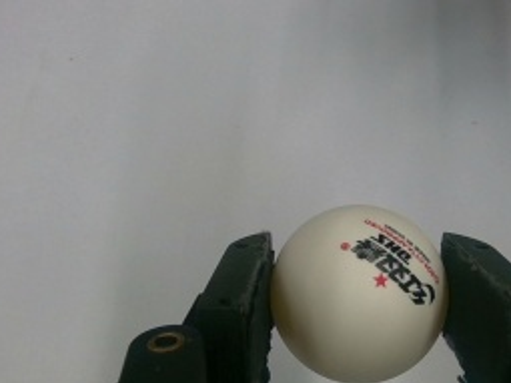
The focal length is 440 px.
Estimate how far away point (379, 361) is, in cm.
7.5
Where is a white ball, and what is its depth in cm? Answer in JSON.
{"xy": [357, 275], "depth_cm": 7.1}
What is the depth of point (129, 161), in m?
0.262
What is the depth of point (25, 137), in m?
0.274
